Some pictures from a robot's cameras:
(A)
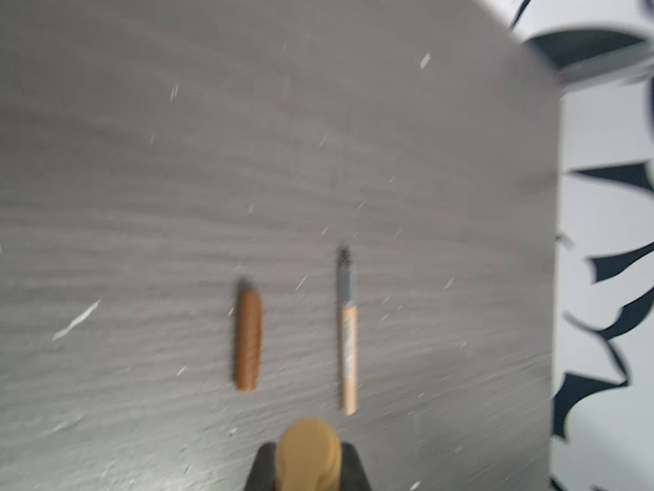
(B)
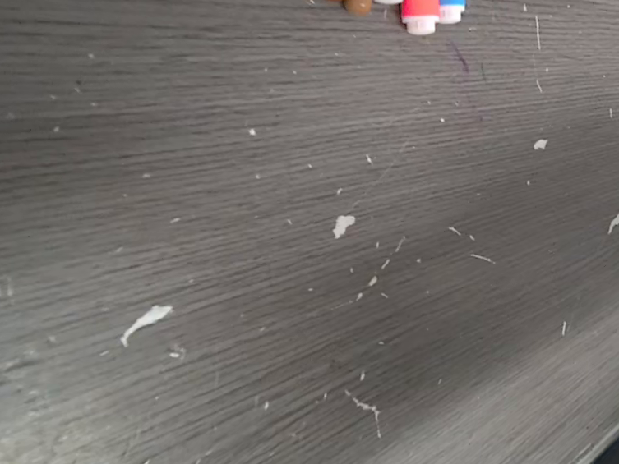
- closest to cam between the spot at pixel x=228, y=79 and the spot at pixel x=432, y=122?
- the spot at pixel x=228, y=79
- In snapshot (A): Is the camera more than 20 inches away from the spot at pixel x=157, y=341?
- no
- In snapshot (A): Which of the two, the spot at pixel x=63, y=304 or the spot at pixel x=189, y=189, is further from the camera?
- the spot at pixel x=189, y=189
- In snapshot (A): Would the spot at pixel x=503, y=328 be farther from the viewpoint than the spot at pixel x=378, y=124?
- yes
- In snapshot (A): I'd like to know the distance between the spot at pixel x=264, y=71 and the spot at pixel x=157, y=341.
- 6.9 inches
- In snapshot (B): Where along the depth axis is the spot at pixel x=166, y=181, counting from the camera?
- 7.6 inches
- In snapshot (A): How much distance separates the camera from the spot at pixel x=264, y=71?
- 9.9 inches
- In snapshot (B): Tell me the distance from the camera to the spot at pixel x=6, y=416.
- 7.1 inches
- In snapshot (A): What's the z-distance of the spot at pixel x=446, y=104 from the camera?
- 16.2 inches
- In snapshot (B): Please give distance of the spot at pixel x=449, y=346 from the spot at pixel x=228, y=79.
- 6.1 inches
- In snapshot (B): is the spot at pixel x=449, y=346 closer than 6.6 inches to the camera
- no
